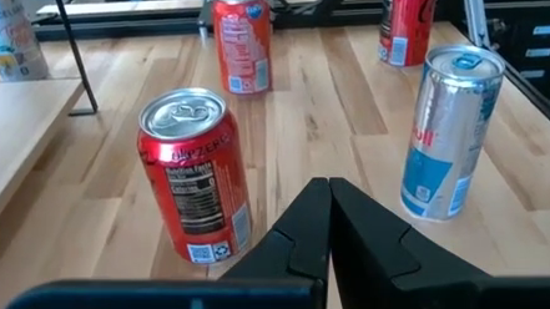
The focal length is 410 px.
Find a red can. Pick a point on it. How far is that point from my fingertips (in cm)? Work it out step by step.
Where the fingertips would meet: pixel (330, 197), depth: about 11.0 cm
Red can: pixel (188, 146), depth: about 23.9 cm
Ahead = object depth - fingertip depth = 23.9 - 11.0 = 12.9 cm
Right of the fingertips: about -7.2 cm
Down from the fingertips: about -0.7 cm
Straight-line distance = sqrt(ahead^2 + right^2 + down^2) = sqrt(12.9^2 + (-7.2)^2 + (-0.7)^2) = 14.8 cm
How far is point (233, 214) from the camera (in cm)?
28.4
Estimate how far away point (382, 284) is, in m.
0.062
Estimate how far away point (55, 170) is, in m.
0.404
